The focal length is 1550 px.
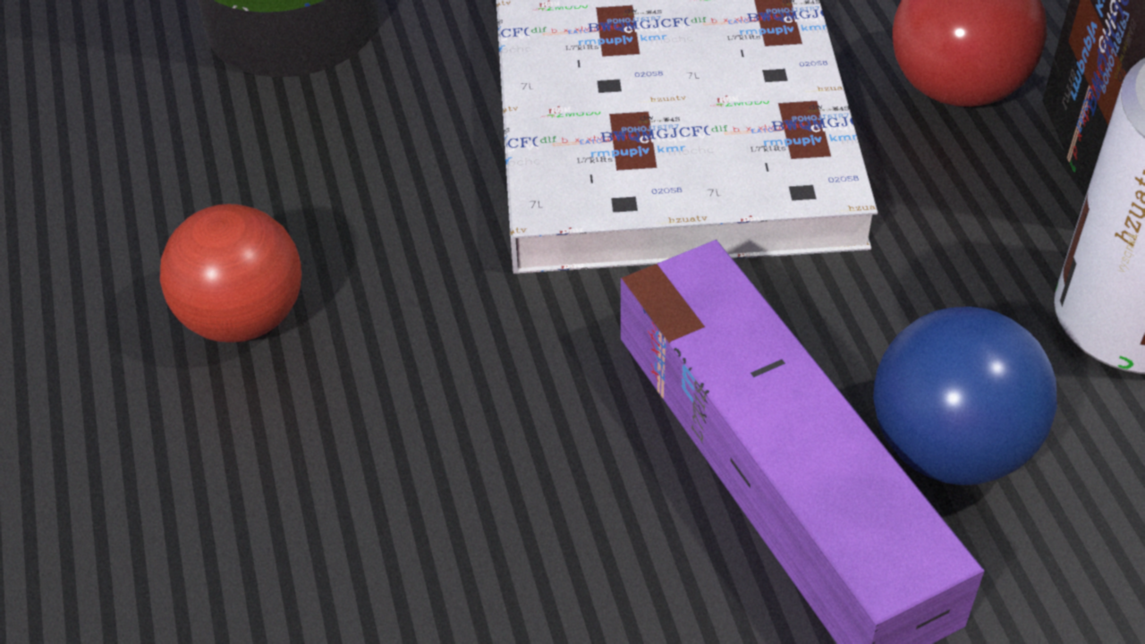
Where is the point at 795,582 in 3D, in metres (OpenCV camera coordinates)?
(0.082, 0.095, 0.568)

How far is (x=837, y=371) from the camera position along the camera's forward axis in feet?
2.080

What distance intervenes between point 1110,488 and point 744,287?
0.159 m

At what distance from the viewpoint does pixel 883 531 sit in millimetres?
537

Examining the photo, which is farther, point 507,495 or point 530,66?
point 530,66

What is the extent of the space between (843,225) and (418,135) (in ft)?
0.674

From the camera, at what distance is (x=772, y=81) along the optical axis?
716 mm

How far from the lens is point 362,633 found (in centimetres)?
56.1

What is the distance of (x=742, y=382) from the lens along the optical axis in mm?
581

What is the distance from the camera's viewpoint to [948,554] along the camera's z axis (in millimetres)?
531

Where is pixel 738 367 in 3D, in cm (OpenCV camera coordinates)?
(6.3, 1.7, 58.6)

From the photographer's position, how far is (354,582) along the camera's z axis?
0.575 m

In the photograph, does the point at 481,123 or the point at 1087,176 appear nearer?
the point at 1087,176

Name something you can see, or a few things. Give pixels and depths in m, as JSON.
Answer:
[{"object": "box", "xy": [796, 454], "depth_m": 0.559}]

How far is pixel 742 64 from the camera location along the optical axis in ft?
2.375

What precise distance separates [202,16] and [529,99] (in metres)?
0.177

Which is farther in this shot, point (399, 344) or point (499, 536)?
point (399, 344)

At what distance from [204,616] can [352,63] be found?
0.310 meters
